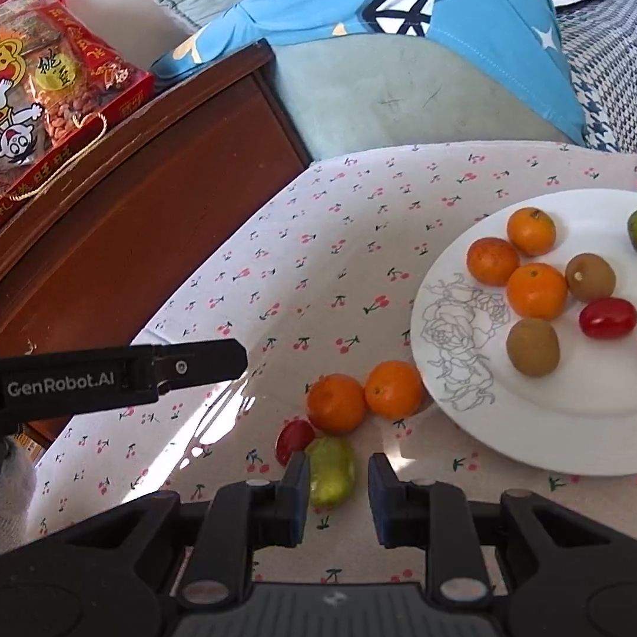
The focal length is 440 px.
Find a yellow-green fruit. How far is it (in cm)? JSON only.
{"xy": [333, 470], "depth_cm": 19.4}
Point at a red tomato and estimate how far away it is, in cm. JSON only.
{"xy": [607, 317], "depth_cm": 17.9}
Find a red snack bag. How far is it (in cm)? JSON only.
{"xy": [3, 118], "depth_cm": 37.4}
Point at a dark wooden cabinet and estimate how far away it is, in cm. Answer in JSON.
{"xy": [116, 223], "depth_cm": 37.0}
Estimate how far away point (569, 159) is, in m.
0.292
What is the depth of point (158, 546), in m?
0.072
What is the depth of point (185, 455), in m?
0.273
